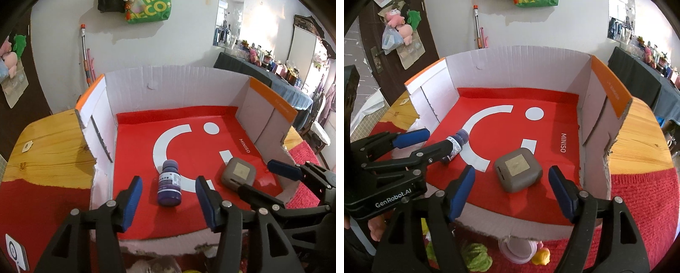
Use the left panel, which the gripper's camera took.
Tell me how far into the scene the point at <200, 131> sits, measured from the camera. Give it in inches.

9.5 inches.

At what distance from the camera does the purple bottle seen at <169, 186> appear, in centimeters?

13.3 centimeters.

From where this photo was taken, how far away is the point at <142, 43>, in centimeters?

87.4 centimeters.

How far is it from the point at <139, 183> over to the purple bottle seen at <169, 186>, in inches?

1.5 inches.

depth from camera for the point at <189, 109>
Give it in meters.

0.249 meters.

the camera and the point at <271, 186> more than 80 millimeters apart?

Yep.

